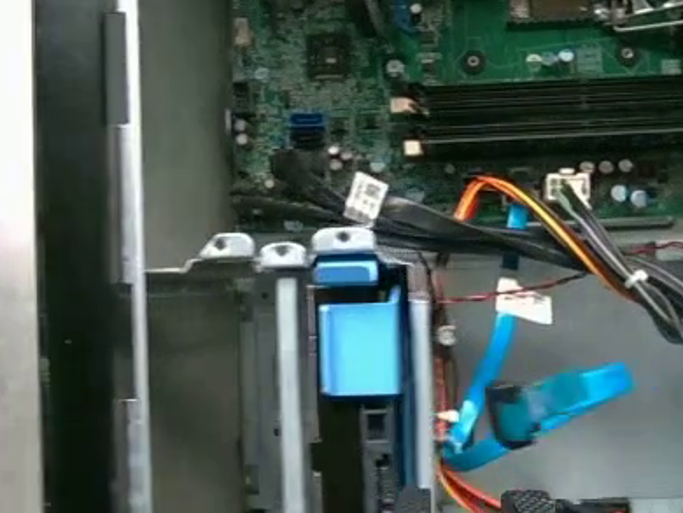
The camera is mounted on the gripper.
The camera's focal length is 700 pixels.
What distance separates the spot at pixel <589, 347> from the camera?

0.338 meters

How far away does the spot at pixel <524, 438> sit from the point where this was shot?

0.231 meters

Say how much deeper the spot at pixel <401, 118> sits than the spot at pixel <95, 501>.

0.138 meters

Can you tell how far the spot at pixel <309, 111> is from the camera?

0.347 meters

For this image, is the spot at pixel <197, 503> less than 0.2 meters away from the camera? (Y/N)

N

